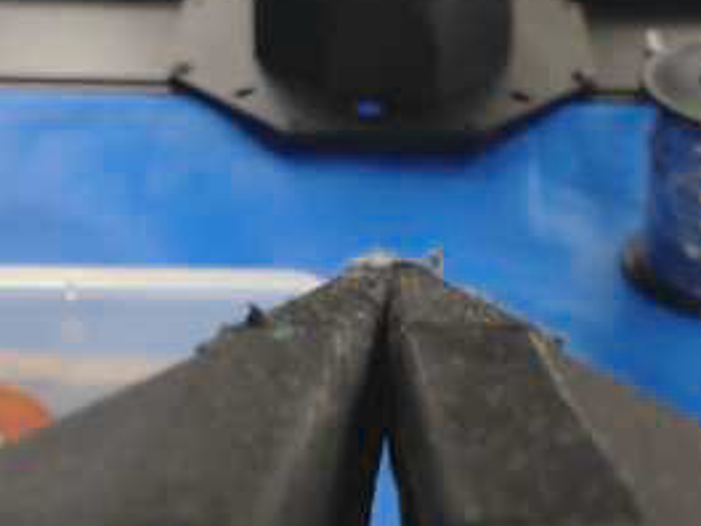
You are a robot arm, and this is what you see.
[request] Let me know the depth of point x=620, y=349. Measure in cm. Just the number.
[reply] 58.1
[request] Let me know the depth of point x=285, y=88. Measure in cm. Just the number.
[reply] 71.5
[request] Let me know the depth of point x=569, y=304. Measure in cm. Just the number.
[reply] 60.4
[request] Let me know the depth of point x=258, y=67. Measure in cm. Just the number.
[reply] 73.0
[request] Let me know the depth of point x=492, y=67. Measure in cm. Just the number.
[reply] 72.3
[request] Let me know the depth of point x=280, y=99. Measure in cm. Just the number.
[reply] 70.6
